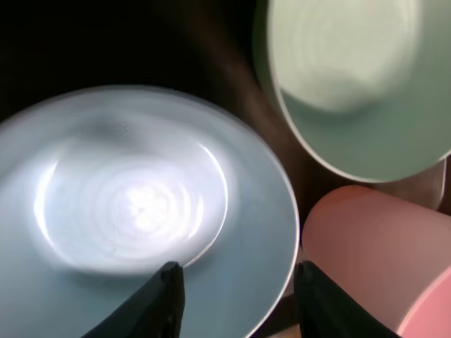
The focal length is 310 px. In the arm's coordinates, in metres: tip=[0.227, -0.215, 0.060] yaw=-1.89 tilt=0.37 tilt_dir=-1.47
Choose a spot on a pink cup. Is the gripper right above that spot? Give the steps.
Pink cup: pixel (437, 275)
Spot straight below the gripper: (192, 200)
Gap right in the image ≈ 0.067 m
Gap up in the image ≈ -0.003 m
Image right, in the arm's axes = (cos(yaw), sin(yaw)) = (cos(-1.89), sin(-1.89)) = (-0.314, -0.949)
Image up, in the arm's axes = (-sin(yaw), cos(yaw)) = (0.949, -0.314)
Move = gap right * image right + gap up * image up = 0.067 * (-0.314, -0.949) + (-0.003) * (0.949, -0.314) = (-0.024, -0.063) m
Goal = tip + move = (0.227, -0.215) + (-0.024, -0.063) = (0.203, -0.278) m
Length of the move = sqrt((-0.024)^2 + (-0.063)^2) = 0.067 m
Lined up (within 0.02 m)? 0.067 >= 0.02, so no
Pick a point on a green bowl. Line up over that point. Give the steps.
Green bowl: pixel (377, 141)
Spot straight below the gripper: (192, 200)
Gap right in the image ≈ 0.085 m
Gap up in the image ≈ 0.030 m
Image right, in the arm's axes = (cos(yaw), sin(yaw)) = (cos(-1.89), sin(-1.89)) = (-0.314, -0.949)
Image up, in the arm's axes = (-sin(yaw), cos(yaw)) = (0.949, -0.314)
Move = gap right * image right + gap up * image up = 0.085 * (-0.314, -0.949) + 0.030 * (0.949, -0.314) = (0.002, -0.090) m
Goal = tip + move = (0.227, -0.215) + (0.002, -0.090) = (0.229, -0.305) m
Length of the move = sqrt(0.002^2 + (-0.090)^2) = 0.090 m
Already lined up (within 0.02 m)? 0.090 >= 0.02, so no
